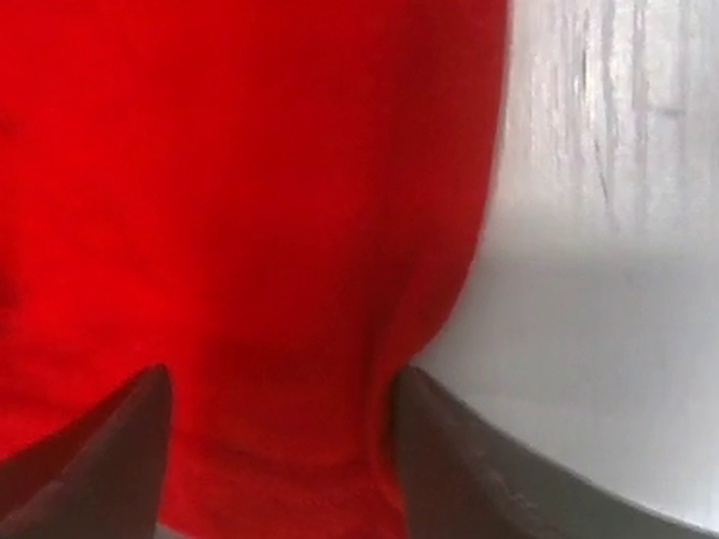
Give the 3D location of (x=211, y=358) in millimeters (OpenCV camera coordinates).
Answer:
(-33, 19, 165)

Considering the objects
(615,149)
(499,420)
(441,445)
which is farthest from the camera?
(499,420)

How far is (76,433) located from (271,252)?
64 millimetres

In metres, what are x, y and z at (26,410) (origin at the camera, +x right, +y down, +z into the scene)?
(-0.087, 0.036, 0.187)

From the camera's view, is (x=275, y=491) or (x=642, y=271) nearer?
(x=642, y=271)

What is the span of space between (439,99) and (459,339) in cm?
4.8

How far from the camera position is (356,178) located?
0.145m

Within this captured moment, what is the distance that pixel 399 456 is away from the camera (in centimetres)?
14.0

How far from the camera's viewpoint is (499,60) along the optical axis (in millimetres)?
136

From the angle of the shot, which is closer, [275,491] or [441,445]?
[441,445]

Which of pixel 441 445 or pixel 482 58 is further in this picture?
pixel 482 58

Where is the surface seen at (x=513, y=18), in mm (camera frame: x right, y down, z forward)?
(26, -44, 135)

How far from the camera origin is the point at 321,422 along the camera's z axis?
157 millimetres

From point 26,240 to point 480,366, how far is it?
114mm

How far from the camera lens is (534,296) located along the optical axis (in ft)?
0.486

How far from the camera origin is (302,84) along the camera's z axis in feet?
0.480

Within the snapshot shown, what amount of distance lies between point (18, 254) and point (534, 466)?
0.141 m

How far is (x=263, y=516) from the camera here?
165mm

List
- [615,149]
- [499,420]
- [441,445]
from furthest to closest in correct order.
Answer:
1. [499,420]
2. [615,149]
3. [441,445]

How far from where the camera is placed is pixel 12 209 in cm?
18.0

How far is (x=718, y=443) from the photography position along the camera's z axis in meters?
0.138

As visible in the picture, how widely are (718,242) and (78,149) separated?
134 mm

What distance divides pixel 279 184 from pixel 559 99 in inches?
2.15
